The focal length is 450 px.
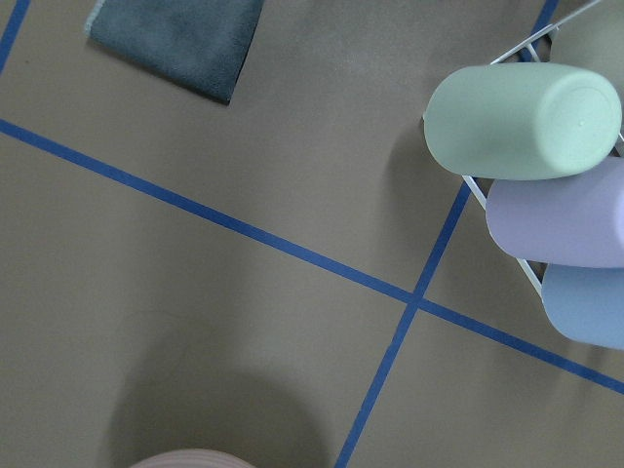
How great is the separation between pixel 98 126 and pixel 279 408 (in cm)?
28.4

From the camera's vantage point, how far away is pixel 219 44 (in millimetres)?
363

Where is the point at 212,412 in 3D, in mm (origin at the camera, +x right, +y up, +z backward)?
(-88, -158, -394)

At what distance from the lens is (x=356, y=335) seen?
15.55 inches

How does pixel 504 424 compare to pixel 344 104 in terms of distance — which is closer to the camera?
pixel 344 104

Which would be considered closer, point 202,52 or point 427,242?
point 202,52

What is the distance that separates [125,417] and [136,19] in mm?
332

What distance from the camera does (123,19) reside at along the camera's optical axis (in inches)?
13.99

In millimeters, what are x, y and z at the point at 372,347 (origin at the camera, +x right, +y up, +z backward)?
(52, -101, -396)

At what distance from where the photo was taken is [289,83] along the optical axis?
376 mm

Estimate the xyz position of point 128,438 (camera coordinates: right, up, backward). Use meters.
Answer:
(-0.161, -0.180, -0.393)

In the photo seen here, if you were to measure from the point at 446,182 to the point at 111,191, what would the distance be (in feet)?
0.929

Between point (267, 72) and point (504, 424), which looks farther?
point (504, 424)

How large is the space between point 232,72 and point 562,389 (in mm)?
400

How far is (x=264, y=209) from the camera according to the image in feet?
1.258

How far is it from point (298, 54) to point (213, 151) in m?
0.108

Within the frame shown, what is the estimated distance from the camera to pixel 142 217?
1.245 ft

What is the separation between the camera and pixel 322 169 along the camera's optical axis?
0.383 metres

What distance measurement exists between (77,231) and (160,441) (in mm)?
195

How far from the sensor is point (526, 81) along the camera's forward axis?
0.805 ft

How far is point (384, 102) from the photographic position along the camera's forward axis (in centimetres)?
38.1
